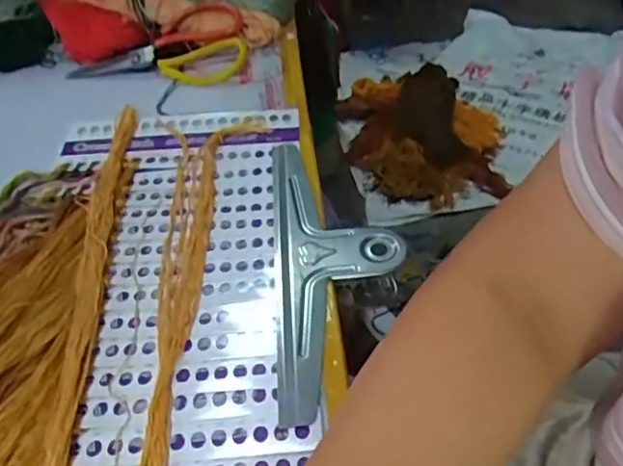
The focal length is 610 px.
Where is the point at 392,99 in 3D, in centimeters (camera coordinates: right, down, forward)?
(20.6, -33.8, 154.4)

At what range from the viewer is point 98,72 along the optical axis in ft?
2.361

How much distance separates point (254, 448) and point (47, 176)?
1.141ft

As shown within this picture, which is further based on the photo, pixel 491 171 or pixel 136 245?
pixel 491 171

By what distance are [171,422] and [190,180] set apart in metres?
0.244

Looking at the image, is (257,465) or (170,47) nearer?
(257,465)

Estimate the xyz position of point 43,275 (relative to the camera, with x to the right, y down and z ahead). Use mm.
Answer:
(-206, 33, 470)

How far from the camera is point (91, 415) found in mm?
409

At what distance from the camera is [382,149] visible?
147.3 cm

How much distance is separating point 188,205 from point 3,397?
0.716 feet

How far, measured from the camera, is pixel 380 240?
50.0 cm

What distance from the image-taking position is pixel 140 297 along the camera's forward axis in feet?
1.572

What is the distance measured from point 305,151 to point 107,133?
0.214m

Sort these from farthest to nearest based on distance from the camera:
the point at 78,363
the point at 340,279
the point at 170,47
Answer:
the point at 170,47
the point at 340,279
the point at 78,363

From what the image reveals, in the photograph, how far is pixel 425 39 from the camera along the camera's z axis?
186.0 cm

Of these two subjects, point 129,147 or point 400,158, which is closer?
point 129,147

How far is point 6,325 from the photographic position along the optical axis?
44.2cm

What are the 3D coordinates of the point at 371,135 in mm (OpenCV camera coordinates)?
(152, -247, 1538)

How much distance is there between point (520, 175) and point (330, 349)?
3.707 feet

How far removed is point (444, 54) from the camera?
1.806 meters

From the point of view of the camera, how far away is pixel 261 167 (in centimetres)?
58.5

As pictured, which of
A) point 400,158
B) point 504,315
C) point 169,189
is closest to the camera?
point 504,315

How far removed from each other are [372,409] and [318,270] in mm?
187
